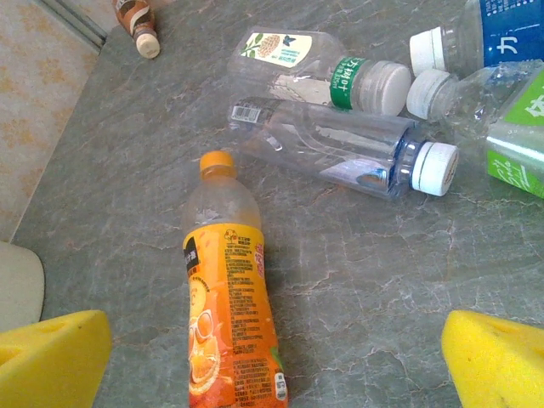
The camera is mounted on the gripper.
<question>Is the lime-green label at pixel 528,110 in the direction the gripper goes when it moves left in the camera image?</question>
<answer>no</answer>
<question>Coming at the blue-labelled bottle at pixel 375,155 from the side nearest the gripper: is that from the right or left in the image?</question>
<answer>left</answer>
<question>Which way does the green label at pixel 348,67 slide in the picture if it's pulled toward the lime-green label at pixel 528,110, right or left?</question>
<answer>right</answer>
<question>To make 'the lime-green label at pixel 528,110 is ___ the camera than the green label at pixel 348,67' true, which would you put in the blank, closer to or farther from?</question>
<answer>closer to</answer>
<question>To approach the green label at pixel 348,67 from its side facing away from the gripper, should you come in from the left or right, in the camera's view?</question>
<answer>right</answer>
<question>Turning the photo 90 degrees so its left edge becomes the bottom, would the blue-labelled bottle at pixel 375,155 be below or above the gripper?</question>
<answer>above</answer>
